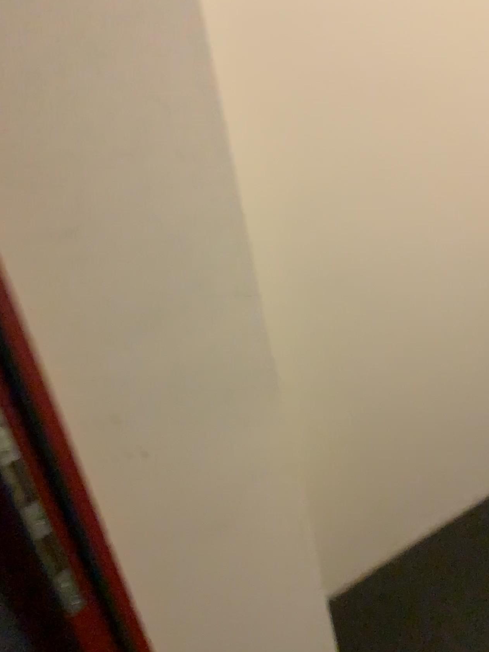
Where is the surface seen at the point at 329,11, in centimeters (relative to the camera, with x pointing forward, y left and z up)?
(109, -15, 56)

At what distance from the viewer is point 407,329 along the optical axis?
1.42m

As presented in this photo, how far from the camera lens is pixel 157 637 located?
699 mm

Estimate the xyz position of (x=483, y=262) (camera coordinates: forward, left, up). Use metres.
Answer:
(1.48, -0.57, 0.15)

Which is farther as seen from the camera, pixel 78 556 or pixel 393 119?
pixel 393 119

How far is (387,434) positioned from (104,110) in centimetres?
115

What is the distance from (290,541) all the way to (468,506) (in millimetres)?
1041

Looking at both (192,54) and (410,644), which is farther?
(410,644)

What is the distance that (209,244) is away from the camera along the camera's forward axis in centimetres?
67

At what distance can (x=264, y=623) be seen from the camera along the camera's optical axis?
863 millimetres

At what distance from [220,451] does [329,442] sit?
2.35 ft

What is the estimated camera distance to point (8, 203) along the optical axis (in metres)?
0.49

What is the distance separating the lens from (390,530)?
1609 mm

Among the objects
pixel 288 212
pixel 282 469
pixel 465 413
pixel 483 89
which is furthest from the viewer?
pixel 465 413

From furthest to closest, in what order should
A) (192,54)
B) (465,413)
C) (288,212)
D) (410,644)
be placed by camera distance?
(465,413) → (410,644) → (288,212) → (192,54)

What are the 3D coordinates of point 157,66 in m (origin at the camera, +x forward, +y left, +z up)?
(0.59, 0.08, 0.25)

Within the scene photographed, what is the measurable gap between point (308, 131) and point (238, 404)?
620 mm

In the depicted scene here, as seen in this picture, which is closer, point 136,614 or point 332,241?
point 136,614

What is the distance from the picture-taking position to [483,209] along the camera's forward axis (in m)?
1.43

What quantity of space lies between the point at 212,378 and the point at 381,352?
78 cm

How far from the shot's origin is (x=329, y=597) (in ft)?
5.07

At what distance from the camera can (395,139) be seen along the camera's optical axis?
1.25 meters

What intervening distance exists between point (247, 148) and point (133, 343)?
60 centimetres
